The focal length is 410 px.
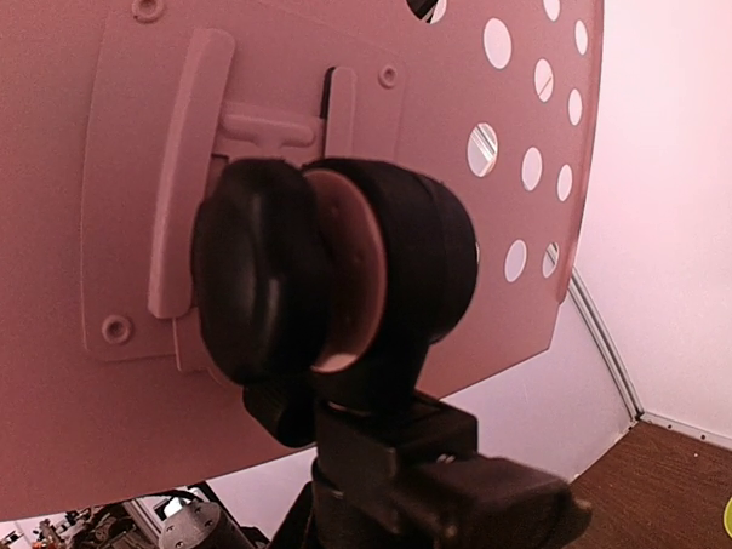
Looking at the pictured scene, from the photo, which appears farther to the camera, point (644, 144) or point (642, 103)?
point (644, 144)

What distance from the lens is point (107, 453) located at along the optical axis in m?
0.084

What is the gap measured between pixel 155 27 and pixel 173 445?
0.101 m

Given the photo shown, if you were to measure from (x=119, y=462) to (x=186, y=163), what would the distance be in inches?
3.04

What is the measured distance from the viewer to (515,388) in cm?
75.7

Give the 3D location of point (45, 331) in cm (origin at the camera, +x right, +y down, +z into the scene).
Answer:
(-7.0, 1.2, 7.0)

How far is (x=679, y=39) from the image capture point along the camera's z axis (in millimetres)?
307

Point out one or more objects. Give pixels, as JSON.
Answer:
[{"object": "black knob", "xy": [259, 272]}]

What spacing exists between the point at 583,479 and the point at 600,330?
0.312m

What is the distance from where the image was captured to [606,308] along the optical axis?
73.1cm

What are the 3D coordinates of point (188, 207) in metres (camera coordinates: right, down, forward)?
(-0.038, -0.014, 0.081)

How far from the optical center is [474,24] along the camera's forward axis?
4.72 inches

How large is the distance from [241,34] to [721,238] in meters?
0.577

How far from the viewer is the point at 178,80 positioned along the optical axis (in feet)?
0.241

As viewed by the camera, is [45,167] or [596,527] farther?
[596,527]

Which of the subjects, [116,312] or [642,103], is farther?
[642,103]

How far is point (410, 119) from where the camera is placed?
11.6cm

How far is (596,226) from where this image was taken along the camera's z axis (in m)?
0.641
